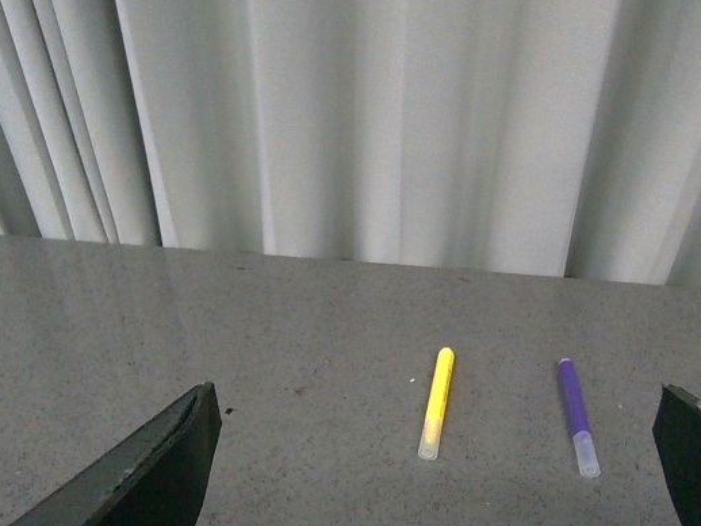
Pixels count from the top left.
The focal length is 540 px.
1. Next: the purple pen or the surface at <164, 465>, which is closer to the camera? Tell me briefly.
The surface at <164, 465> is closer.
